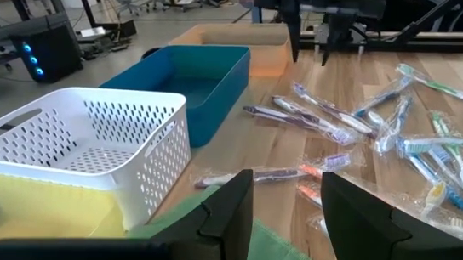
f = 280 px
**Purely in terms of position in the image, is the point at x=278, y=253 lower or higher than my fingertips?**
The point at x=278, y=253 is lower in the image.

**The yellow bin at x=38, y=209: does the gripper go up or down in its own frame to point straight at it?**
It's down.

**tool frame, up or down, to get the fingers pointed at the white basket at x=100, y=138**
Move down.

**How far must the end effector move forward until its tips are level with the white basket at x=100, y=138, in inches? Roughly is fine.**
The white basket at x=100, y=138 is 11 inches ahead.

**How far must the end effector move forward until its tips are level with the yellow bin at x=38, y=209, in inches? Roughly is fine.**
The yellow bin at x=38, y=209 is 5 inches ahead.

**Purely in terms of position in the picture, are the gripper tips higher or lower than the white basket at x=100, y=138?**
The gripper tips are lower in the picture.

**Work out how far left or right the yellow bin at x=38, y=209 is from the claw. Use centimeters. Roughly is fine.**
23 centimeters left.

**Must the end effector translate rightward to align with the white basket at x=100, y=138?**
Nope.

